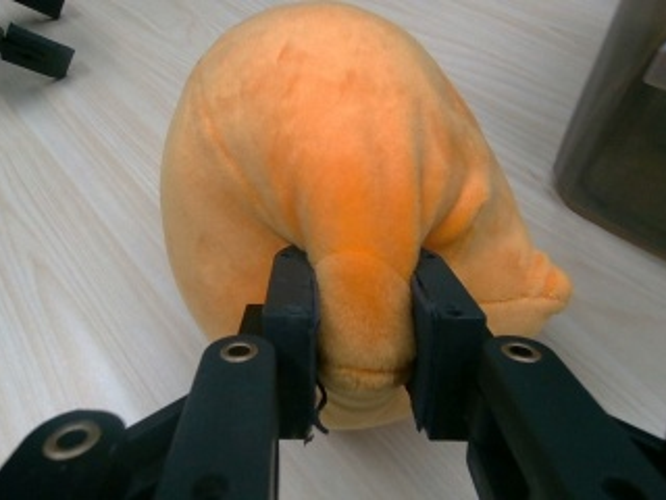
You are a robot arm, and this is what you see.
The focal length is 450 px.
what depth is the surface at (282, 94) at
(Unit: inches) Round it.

4 inches

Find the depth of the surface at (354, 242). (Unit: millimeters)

86 millimeters

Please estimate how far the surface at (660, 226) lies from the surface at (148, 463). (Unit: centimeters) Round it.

24 centimeters

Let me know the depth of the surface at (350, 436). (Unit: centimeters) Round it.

18 centimeters

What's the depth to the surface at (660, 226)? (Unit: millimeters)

212 millimeters

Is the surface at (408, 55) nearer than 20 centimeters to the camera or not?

yes

